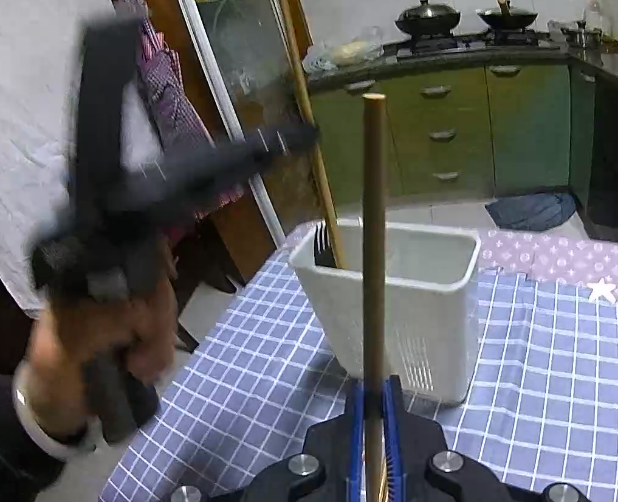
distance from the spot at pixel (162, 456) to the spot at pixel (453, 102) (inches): 65.8
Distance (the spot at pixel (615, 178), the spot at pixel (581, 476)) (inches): 50.4
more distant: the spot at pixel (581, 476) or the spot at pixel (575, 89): spot at pixel (575, 89)
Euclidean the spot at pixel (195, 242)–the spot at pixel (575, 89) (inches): 73.1
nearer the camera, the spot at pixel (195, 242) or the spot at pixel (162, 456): spot at pixel (162, 456)
